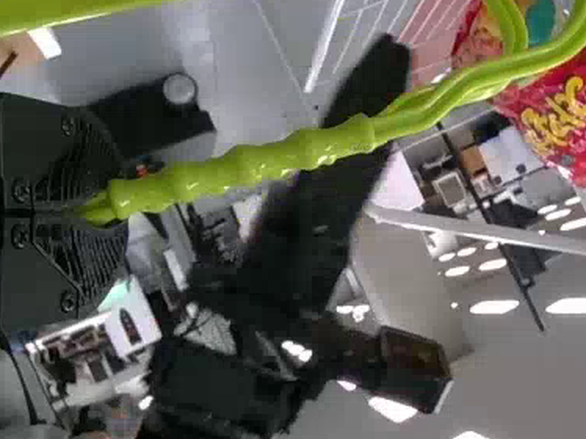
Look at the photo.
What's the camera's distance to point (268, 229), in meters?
0.320

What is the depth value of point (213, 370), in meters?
0.373

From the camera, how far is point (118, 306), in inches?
237.3

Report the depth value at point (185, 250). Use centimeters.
272.6

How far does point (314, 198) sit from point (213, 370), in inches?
5.2

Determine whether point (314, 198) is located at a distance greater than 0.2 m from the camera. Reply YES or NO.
YES

